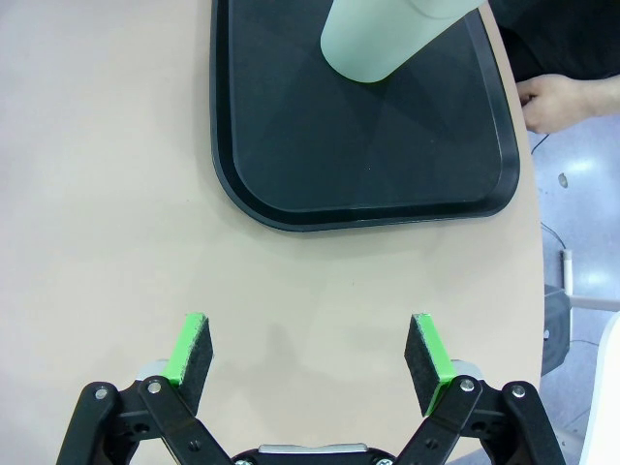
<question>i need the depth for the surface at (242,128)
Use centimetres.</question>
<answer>Maybe 24.3 centimetres.</answer>
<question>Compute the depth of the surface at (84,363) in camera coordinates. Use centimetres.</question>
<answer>The camera is 21.1 centimetres from the surface at (84,363).</answer>
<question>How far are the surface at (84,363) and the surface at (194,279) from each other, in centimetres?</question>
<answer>It's about 11.0 centimetres.</answer>
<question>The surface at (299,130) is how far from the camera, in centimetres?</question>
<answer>Depth: 25.3 centimetres.</answer>
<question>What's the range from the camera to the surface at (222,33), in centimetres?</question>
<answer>Looks like 23.7 centimetres.</answer>
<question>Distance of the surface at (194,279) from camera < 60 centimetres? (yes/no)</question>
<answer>yes</answer>
